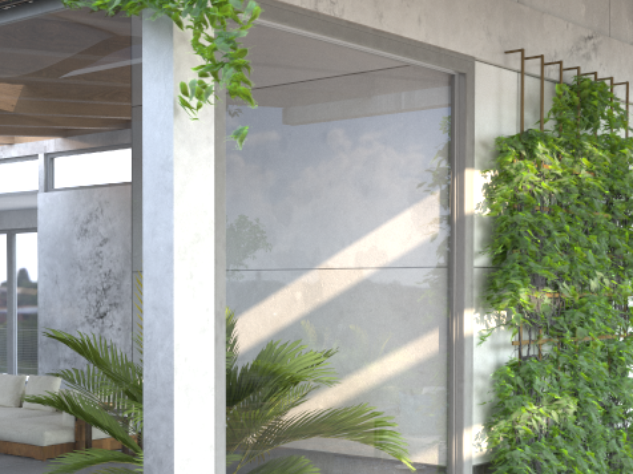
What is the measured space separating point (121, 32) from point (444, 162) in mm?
1798

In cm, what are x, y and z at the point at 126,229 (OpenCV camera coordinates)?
(-69, -3, 426)

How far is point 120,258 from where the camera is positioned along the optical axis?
4.28 metres

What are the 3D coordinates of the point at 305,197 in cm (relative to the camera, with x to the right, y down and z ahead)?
(-5, -15, 466)

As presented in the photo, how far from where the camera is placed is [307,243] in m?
4.67

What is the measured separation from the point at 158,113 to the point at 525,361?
2434 mm

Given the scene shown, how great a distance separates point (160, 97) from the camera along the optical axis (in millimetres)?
4046

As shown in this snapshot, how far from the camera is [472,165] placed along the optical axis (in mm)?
5613

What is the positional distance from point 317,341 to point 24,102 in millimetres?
1499

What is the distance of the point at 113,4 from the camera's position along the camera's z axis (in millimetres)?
3798

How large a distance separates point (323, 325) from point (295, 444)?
0.49 m

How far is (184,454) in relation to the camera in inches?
157

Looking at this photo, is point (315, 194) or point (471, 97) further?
point (471, 97)

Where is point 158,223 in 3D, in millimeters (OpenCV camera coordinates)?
(-541, -46, 4030)

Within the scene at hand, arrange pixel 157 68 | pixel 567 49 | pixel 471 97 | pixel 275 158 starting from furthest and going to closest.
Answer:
pixel 567 49, pixel 471 97, pixel 275 158, pixel 157 68

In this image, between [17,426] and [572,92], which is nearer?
[17,426]

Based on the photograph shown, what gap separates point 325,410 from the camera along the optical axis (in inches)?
186

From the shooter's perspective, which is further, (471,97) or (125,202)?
(471,97)

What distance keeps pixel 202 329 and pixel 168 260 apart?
0.28 meters

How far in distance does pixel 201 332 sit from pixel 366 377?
1105 mm

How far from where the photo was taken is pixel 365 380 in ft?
16.3

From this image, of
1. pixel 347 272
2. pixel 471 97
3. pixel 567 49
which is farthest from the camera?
pixel 567 49

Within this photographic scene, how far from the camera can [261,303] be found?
4.43m
